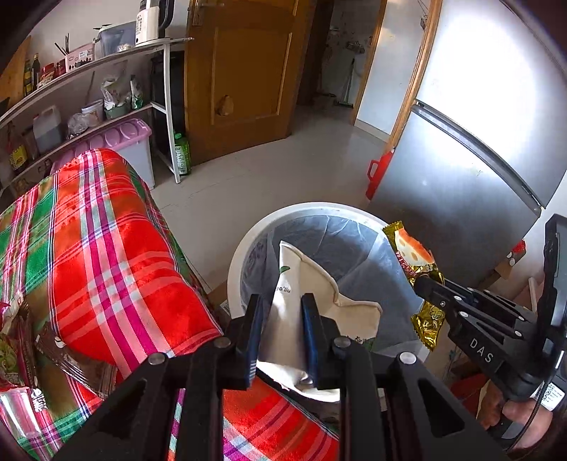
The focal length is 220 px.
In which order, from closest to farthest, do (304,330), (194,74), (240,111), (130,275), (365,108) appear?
(304,330) < (130,275) < (194,74) < (240,111) < (365,108)

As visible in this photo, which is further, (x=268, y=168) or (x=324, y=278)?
(x=268, y=168)

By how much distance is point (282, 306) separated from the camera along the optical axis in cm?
10.7

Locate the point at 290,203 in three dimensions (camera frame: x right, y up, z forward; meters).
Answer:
(0.046, 0.193, 1.022)

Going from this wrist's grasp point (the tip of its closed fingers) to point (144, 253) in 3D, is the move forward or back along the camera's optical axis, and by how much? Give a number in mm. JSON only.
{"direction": "forward", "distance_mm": 20}

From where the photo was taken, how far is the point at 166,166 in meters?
1.069

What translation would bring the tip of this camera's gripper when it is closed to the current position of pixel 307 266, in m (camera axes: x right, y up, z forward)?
(0.017, 0.021, 0.003)

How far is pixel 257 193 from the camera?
1.031 meters

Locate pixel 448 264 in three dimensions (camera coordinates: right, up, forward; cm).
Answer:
(52.1, -6.2, 53.0)

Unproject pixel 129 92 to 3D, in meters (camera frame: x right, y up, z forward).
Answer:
(-0.730, 0.737, 0.670)

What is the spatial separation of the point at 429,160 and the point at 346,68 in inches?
122.95

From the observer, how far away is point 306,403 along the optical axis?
147 mm

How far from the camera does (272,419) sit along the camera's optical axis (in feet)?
0.306

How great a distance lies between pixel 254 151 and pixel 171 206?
65.5 centimetres

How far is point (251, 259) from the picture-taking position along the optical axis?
0.779 ft

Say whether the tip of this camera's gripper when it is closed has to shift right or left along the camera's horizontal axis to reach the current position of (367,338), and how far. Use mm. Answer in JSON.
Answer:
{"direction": "right", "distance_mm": 56}

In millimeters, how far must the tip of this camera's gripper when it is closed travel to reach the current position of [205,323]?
52

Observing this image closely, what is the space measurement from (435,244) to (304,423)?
648 mm

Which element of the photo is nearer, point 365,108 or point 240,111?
point 240,111

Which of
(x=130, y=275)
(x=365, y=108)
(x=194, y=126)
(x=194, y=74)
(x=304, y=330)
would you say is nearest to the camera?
(x=304, y=330)

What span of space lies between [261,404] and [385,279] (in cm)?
24.8

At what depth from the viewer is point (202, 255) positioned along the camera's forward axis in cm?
76.8

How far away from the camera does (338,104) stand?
2738mm

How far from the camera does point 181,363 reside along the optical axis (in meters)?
0.069

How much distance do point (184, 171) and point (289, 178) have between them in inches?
22.19

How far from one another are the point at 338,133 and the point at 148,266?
2.055 m

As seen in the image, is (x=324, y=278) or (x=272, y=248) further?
(x=272, y=248)
